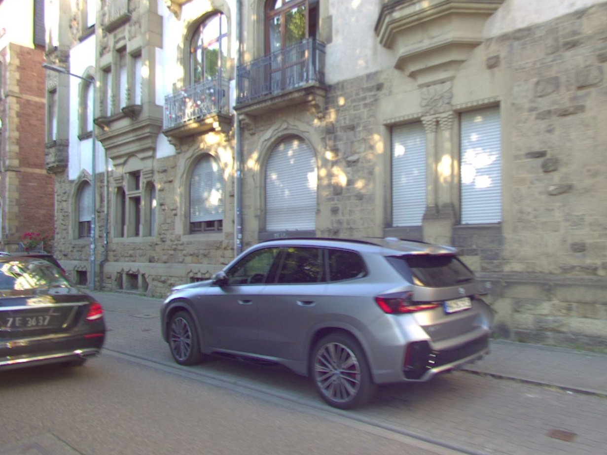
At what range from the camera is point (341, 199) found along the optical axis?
31.9 ft

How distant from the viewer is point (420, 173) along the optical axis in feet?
28.8

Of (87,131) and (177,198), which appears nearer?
(177,198)

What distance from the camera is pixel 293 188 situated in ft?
36.1

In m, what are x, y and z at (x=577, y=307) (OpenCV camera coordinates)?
(3.77, 1.07, 6.60)

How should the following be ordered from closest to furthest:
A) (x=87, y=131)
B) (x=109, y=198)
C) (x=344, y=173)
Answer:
1. (x=344, y=173)
2. (x=109, y=198)
3. (x=87, y=131)

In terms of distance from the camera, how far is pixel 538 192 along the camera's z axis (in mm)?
7107

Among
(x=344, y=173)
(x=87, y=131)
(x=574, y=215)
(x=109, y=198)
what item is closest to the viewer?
(x=574, y=215)

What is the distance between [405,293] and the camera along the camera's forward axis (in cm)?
428

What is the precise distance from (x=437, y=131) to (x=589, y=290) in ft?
11.4

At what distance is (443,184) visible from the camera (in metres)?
8.35

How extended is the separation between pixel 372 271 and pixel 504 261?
375 centimetres

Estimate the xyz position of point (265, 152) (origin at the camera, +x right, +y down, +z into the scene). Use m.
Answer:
(-0.86, -1.68, 11.42)

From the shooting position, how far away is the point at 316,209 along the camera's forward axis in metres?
10.5

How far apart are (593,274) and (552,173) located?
1491 mm

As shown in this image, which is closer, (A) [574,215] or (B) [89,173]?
(A) [574,215]

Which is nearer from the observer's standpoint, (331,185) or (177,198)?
(331,185)

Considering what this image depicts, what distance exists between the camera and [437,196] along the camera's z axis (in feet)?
27.5

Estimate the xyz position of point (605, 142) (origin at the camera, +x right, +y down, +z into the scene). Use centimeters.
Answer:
(409, -111, 650)

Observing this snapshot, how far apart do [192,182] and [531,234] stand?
9285mm

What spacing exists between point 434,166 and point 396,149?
0.99 m

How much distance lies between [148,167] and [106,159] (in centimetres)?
287

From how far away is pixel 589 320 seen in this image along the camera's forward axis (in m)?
6.49
